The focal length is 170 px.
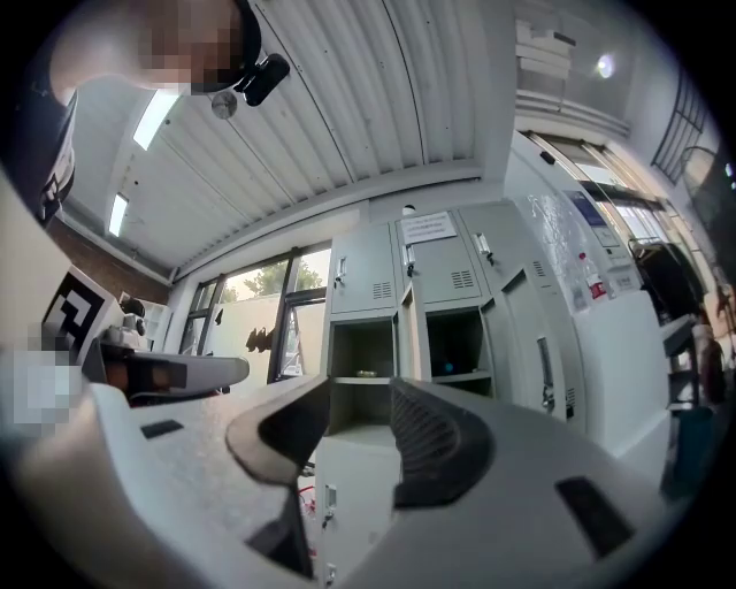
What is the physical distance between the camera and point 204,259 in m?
2.272

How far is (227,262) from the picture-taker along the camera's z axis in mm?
2267

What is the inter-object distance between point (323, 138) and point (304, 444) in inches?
71.32

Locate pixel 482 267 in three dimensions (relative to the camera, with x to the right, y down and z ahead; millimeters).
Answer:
(435, -96, 541)

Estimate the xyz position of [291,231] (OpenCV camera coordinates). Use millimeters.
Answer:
(-758, -694, 1798)

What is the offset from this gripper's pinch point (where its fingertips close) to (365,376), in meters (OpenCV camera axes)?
(0.029, 0.303, 0.604)

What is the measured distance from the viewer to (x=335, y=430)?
54.9 centimetres

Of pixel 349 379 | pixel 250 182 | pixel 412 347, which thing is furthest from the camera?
pixel 250 182

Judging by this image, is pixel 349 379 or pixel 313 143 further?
pixel 313 143

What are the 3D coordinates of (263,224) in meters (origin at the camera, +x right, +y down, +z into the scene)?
(-1.149, -0.833, 1.853)

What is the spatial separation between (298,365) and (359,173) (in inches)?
78.03

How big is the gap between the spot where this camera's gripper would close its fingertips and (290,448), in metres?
0.055

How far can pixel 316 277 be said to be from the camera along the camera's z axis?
6.100 feet

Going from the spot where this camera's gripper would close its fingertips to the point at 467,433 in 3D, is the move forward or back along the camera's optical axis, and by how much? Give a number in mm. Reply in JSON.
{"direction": "back", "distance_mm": 63}

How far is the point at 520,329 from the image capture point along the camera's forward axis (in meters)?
0.313

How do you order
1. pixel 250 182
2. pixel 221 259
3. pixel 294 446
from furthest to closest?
pixel 221 259
pixel 250 182
pixel 294 446

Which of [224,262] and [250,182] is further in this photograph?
[224,262]

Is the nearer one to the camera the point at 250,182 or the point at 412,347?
the point at 412,347

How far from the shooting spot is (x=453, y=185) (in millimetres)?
1320

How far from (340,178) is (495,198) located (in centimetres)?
142.7

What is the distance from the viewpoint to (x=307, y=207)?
165.9 centimetres

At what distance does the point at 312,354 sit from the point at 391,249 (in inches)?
54.01

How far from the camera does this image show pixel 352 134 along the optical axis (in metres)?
1.153

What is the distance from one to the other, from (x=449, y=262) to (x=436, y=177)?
1.234 metres

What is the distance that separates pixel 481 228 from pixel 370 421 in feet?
3.257

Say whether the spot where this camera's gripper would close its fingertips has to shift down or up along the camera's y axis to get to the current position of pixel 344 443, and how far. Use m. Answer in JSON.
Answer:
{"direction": "down", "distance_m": 0.421}

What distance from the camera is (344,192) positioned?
1.559 metres
